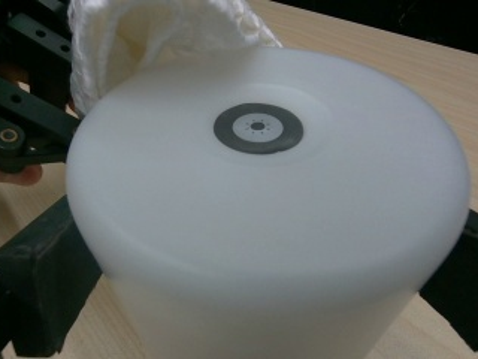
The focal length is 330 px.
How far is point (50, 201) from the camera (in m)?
0.218
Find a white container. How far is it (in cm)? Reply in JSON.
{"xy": [269, 252], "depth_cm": 4.2}
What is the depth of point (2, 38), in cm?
12.6
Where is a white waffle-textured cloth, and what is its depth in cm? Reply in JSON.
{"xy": [132, 33], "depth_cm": 8.4}
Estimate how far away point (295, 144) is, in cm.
5.6
